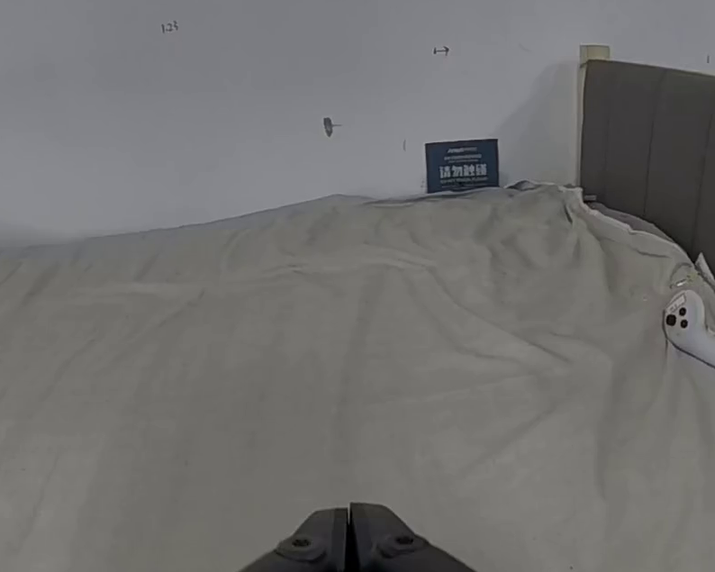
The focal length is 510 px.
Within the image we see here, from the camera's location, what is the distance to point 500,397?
49.7 centimetres

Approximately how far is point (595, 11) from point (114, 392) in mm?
1252

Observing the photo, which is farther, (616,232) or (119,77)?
(119,77)

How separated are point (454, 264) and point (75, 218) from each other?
0.99 meters

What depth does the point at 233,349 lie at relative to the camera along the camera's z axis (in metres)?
0.63

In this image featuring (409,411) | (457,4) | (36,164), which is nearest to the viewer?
(409,411)

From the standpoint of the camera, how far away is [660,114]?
2.345 ft

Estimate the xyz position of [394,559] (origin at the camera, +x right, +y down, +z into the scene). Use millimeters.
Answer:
(6, 47, 80)

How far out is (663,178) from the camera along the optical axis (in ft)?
2.39

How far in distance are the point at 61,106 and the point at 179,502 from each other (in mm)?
1078

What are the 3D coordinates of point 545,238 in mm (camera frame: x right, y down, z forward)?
(316, -81, 823)

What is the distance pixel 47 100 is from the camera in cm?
106.8

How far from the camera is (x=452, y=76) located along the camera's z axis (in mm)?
1099

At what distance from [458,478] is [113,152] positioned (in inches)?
43.63

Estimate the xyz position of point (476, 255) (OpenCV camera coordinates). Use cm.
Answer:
(18.8, -4.8, 79.0)

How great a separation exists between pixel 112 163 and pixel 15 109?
315 millimetres

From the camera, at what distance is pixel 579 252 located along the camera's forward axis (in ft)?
2.47

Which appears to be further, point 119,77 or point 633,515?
point 119,77

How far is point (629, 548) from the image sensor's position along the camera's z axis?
32.8 cm

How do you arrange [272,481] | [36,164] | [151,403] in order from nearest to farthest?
[272,481], [151,403], [36,164]

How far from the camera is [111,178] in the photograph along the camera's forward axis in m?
1.16

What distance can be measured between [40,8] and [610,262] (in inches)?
52.55

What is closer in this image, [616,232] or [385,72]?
[616,232]
